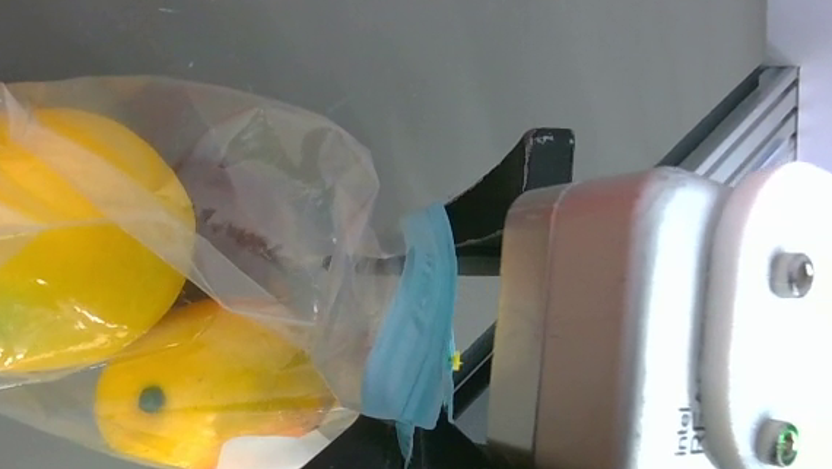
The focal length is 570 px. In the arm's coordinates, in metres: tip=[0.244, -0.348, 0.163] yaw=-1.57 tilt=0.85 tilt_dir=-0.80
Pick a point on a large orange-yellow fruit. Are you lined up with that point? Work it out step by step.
Large orange-yellow fruit: pixel (212, 379)
Spot straight below the gripper: (207, 280)
Gap right in the image ≈ -0.037 m
Gap up in the image ≈ -0.001 m
Image right, in the arm's axes = (cos(yaw), sin(yaw)) = (cos(-1.57), sin(-1.57)) = (0.001, -1.000)
Image up, in the arm's axes = (-sin(yaw), cos(yaw)) = (1.000, 0.001)
Move = gap right · image right + gap up · image up = -0.037 · (0.001, -1.000) + (-0.001) · (1.000, 0.001) = (-0.001, 0.037) m
Goal = tip + move = (0.244, -0.348) + (-0.001, 0.037) = (0.243, -0.311) m
Length of the move = √((-0.001)² + 0.037²) = 0.037 m
Lined up (within 0.02 m)? 0.037 ≥ 0.02, so no
